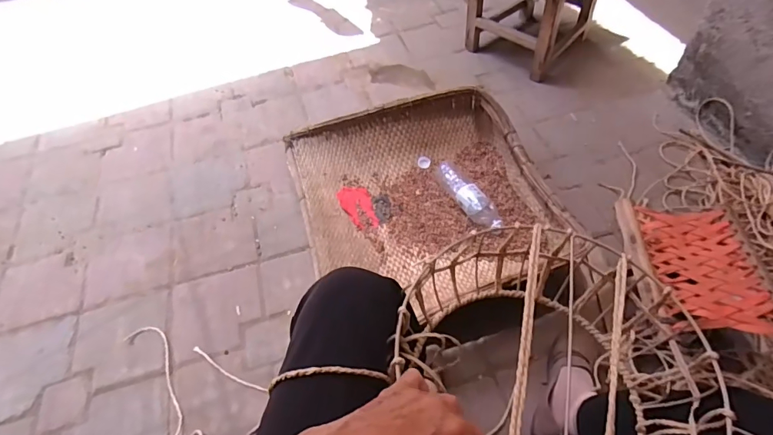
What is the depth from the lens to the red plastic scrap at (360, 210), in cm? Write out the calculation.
Edges: (349, 186), (363, 229)
Physical size across the view ≈ 11.3 cm
Size in the image = √((363 - 349)² + (229 - 186)²) = 45 px
Focal length ≈ 450 px
Distance from the camera = focal length × physical size / size in the image = 450 × 11.3 / 45 = 113.0 cm
